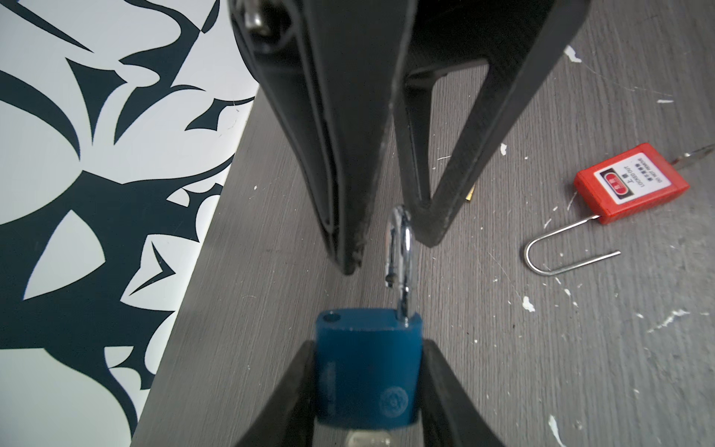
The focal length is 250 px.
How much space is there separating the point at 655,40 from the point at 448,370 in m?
0.324

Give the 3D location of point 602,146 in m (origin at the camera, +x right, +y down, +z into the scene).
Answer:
(0.198, -0.053, 0.210)

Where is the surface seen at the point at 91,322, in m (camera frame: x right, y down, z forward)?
(-0.420, 0.156, 0.381)

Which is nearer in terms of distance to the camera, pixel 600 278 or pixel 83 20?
pixel 600 278

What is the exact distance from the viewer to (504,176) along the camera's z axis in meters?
0.241

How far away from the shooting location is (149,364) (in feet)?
1.436

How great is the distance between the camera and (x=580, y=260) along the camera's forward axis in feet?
0.632

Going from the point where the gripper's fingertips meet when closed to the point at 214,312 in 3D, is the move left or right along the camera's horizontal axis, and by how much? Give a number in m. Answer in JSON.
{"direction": "left", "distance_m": 0.237}

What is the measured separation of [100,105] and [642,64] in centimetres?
68.5

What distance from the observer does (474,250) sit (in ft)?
0.762

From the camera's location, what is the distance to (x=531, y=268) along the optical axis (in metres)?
0.204

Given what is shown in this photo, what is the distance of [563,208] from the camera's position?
209 millimetres

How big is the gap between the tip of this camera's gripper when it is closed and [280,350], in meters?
0.255

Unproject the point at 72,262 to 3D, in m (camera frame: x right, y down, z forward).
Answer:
(-0.432, 0.068, 0.366)

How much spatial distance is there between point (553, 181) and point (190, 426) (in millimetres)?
508

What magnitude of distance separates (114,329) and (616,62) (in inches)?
28.44

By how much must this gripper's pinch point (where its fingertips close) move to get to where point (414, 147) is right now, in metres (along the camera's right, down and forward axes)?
(0.020, -0.075, 0.005)

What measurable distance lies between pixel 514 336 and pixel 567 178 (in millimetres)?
132

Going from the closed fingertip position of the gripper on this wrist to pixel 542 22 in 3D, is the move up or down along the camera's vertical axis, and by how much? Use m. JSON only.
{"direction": "up", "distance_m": 0.091}

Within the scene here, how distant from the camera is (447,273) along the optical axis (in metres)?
0.237

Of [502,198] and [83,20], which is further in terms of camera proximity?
[83,20]

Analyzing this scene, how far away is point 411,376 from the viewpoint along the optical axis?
0.274 ft

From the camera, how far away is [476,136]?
73 millimetres

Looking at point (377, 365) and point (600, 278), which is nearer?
point (377, 365)

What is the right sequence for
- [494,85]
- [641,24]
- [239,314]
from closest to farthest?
[494,85]
[641,24]
[239,314]

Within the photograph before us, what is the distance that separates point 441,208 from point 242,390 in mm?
353

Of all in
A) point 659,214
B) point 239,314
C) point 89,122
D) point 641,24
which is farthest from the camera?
point 89,122
